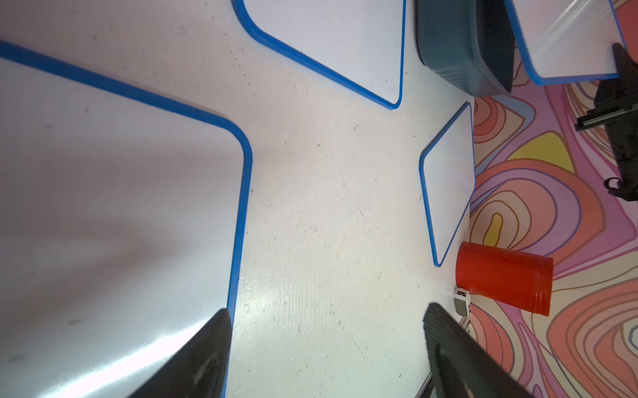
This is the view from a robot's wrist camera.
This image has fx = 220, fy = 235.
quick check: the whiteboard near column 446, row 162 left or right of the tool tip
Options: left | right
right
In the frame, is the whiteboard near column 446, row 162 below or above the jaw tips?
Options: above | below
above
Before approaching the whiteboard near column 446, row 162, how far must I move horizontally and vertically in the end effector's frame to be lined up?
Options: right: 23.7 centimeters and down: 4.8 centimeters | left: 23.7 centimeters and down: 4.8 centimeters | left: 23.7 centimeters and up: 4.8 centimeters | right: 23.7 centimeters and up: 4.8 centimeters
right: 23.7 centimeters and down: 4.8 centimeters
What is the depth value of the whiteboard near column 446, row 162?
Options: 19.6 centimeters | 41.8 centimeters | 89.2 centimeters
41.8 centimeters
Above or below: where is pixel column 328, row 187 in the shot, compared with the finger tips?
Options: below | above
above
